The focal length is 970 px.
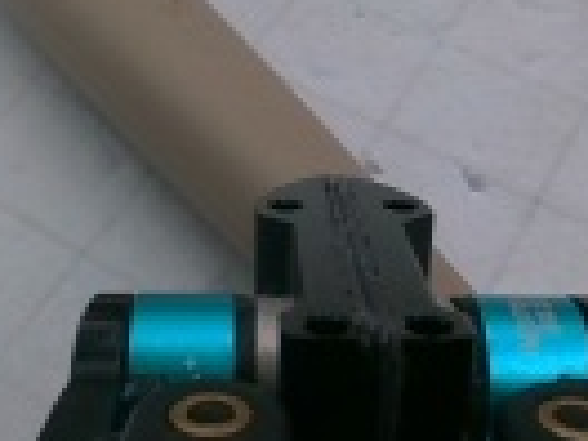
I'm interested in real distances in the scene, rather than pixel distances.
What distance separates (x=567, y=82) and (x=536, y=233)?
2.8 centimetres

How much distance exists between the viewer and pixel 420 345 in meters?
0.068

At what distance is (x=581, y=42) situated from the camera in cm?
15.0

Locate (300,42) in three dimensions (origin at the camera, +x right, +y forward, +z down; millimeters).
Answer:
(1, 147, -27)

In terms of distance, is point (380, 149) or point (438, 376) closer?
point (438, 376)

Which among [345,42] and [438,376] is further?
[345,42]

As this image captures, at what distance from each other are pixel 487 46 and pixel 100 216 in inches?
2.53

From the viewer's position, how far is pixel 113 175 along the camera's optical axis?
5.19 inches

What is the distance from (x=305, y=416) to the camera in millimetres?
70

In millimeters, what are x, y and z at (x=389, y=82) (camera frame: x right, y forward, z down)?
(14, 143, -20)

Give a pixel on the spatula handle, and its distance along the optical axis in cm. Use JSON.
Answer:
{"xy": [122, 20], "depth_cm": 12.0}

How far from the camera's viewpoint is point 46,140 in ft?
0.441

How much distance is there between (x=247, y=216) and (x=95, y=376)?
0.139ft

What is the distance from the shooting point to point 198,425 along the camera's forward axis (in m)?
0.061

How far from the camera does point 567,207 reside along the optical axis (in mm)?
133

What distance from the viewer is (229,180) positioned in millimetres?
110
